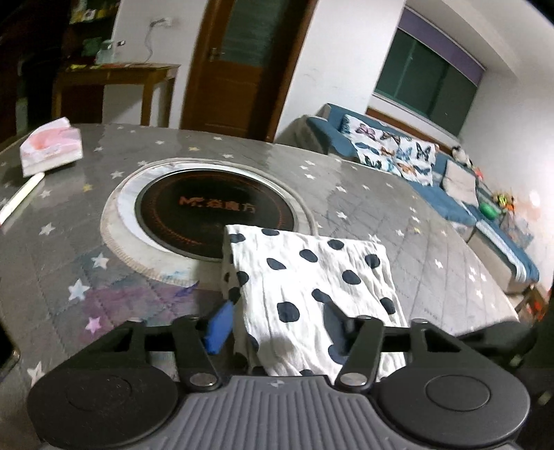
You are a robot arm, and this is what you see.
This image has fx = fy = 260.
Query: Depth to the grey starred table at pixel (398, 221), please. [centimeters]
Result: Estimated at 49.1 cm.
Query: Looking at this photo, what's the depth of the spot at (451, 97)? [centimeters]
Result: That's 260.8 cm.
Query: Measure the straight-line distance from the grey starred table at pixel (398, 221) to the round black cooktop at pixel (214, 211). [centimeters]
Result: Roughly 36.4 cm.
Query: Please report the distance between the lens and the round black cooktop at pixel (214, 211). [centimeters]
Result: I'd say 35.0 cm.
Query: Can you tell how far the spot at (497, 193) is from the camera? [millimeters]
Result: Around 2377 mm.
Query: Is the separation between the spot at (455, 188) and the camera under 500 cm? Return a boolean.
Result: True
